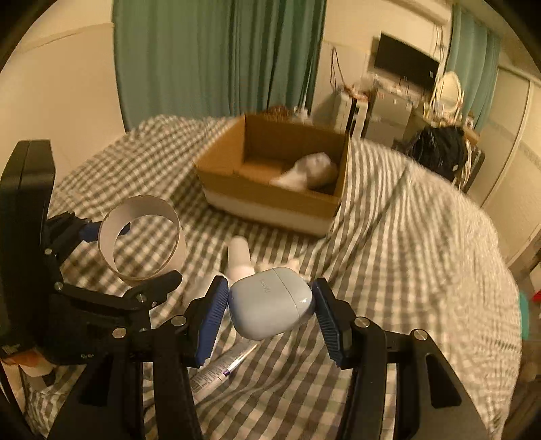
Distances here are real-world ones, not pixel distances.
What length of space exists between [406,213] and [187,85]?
1.514 m

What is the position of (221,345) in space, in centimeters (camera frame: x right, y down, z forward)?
(-5.9, 14.2, 21.7)

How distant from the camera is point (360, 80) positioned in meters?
1.612

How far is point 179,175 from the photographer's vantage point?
1.191 ft

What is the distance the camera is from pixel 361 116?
1.553 metres

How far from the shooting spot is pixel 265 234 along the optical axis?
352 mm

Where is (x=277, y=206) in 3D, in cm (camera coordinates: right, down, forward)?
(1.1, -3.0, 30.1)

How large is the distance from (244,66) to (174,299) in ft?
7.751

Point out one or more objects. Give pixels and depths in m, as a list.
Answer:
- small tube (220, 369): 0.179 m
- white cylinder (238, 254): 0.296 m
- pale blue earbud case (268, 306): 0.102 m

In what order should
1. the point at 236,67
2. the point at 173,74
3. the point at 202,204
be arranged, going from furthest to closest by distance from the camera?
1. the point at 236,67
2. the point at 173,74
3. the point at 202,204

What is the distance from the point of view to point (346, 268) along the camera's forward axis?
274 mm

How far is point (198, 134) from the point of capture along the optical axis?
468mm

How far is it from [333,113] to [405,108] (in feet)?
2.423

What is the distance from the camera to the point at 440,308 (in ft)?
0.492

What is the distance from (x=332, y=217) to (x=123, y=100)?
1.021m

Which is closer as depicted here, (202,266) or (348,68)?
(202,266)

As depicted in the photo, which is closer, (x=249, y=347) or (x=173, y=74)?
(x=249, y=347)

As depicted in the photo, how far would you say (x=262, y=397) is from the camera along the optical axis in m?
0.132
